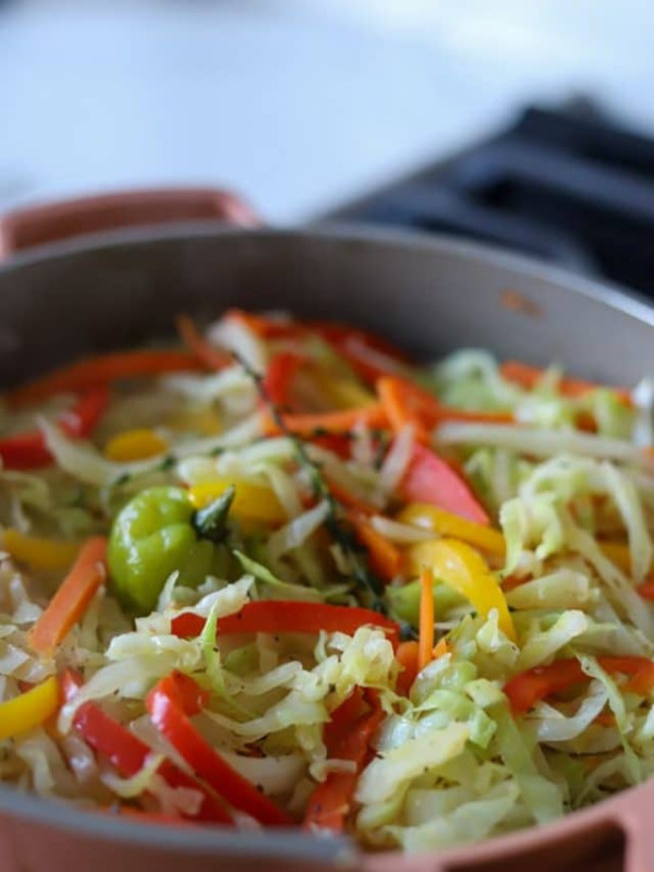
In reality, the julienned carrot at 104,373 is 0.009 m wide.
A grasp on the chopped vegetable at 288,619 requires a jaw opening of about 0.008 m.
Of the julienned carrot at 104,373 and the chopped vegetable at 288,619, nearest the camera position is the chopped vegetable.
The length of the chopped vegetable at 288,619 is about 0.061 m.
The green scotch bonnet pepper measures 0.031 m across.
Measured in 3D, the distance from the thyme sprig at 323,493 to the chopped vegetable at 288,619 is 0.058 m.
